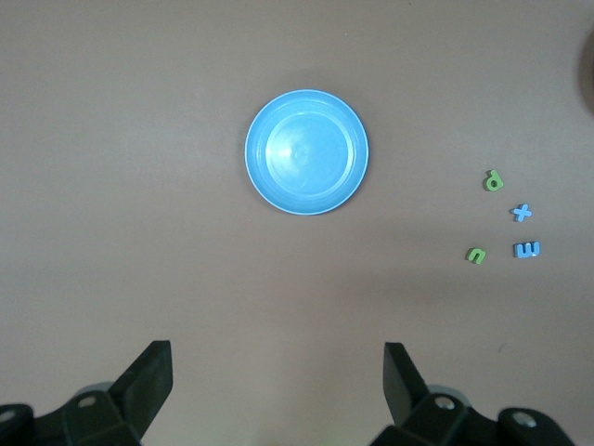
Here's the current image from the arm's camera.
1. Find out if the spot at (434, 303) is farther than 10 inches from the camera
Yep.
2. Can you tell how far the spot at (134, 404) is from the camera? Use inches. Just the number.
4.7
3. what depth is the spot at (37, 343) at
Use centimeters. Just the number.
66.7
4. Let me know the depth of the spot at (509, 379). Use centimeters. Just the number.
63.9
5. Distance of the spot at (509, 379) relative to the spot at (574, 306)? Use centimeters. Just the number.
17.1
